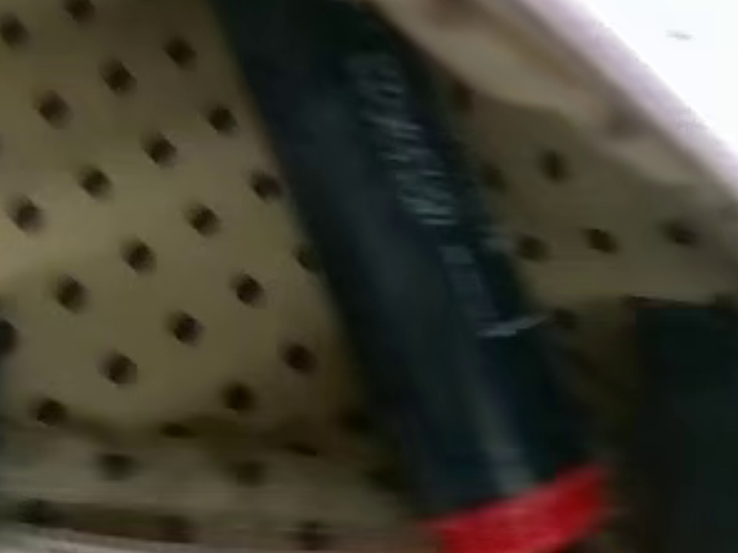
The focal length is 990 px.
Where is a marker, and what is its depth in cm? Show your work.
Location: (400, 277)
Edges: (320, 269), (482, 204)
Span in pixels = sqrt((482 - 320)^2 + (269 - 204)^2) = 175 px
Real span ≈ 1.7 cm
Distance from the camera = focal length * real span / span in pixels = 990 * 1.7 / 175 = 9.6 cm
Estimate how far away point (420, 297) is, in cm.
9.3
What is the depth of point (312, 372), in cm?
10.7
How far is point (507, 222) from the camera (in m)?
0.099
